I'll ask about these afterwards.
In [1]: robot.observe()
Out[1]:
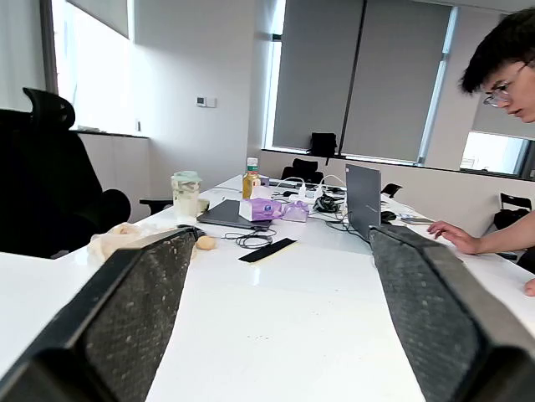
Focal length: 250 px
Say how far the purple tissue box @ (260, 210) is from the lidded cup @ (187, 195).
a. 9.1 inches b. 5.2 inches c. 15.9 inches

a

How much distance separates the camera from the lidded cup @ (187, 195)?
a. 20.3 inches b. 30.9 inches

b

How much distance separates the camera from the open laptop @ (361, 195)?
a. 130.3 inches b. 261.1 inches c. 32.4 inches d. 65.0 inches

c

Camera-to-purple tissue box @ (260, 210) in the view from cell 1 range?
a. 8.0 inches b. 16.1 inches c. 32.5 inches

c

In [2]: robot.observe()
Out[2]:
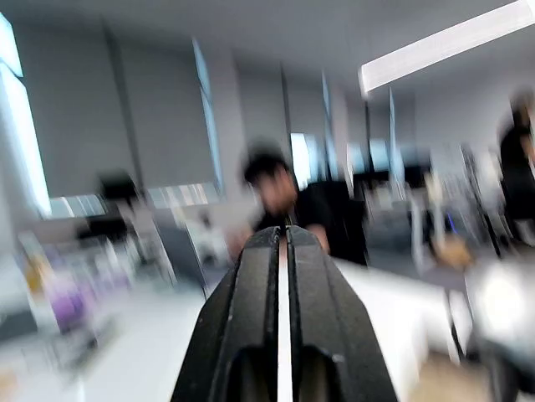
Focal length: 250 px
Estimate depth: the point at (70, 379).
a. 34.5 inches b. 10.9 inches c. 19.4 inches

c

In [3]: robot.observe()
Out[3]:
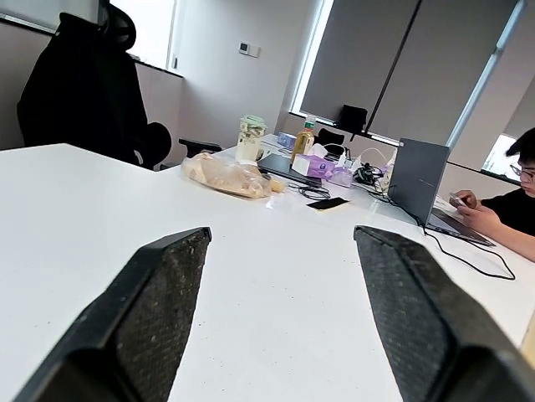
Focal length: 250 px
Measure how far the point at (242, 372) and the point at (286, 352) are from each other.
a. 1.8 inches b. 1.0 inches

a

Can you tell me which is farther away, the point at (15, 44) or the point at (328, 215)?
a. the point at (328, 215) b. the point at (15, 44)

b

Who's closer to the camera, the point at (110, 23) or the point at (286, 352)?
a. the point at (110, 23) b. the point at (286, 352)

b

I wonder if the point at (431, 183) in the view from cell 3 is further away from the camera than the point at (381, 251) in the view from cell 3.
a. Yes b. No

a

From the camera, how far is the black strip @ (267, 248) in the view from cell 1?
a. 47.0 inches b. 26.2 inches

b

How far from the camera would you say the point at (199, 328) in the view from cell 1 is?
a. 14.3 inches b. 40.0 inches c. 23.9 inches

a

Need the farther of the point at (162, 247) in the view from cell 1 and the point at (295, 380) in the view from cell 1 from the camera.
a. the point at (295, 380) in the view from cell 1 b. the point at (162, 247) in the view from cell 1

a

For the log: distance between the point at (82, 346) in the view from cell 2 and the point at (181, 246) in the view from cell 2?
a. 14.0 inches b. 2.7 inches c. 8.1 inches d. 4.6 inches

a

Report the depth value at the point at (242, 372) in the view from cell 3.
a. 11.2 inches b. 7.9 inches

b

